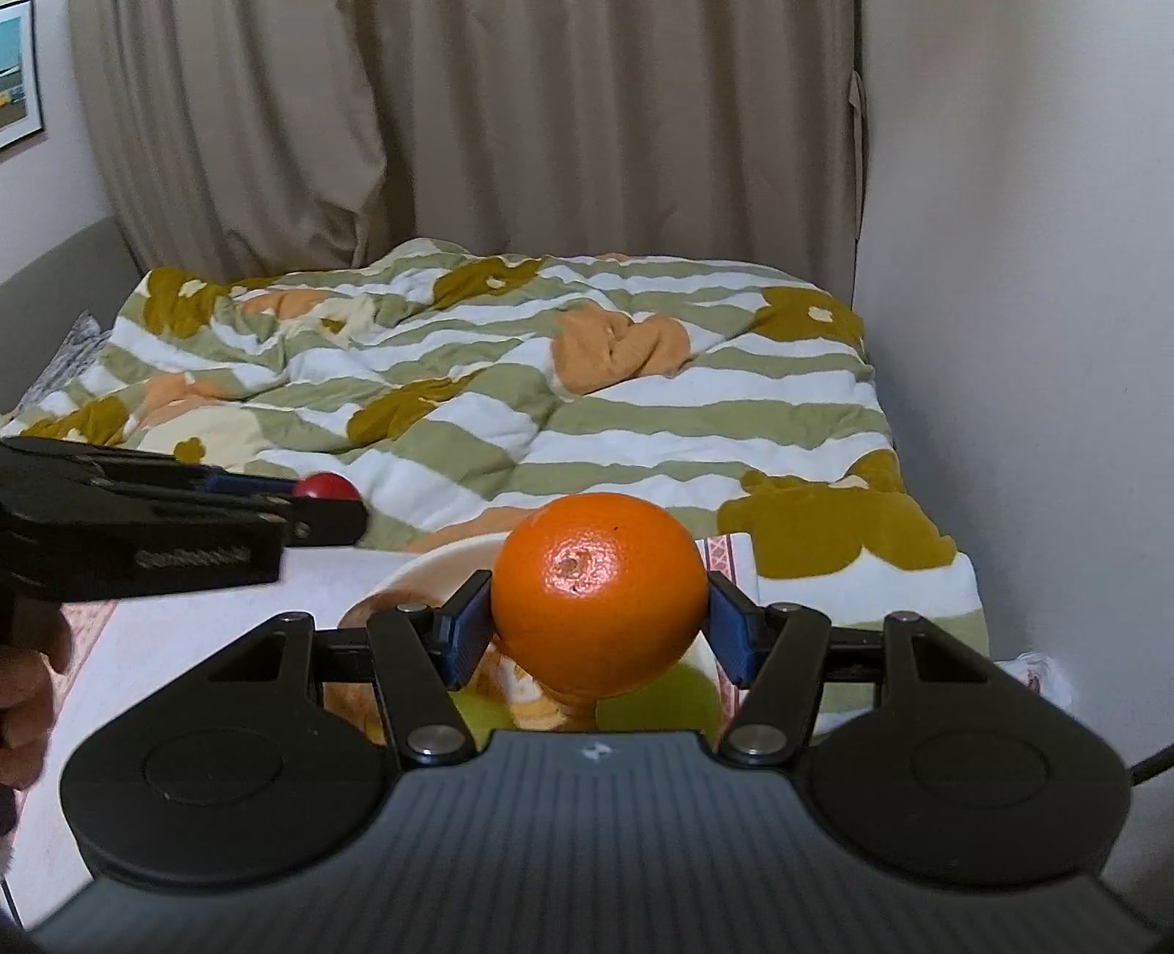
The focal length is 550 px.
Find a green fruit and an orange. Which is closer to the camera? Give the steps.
Green fruit: pixel (682, 700), depth ≈ 18.8 cm
Orange: pixel (601, 588), depth ≈ 11.2 cm
Compare the depths: 11.2 < 18.8
Answer: orange
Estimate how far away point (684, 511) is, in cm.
52.9
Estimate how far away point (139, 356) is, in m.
0.904
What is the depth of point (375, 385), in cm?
82.0
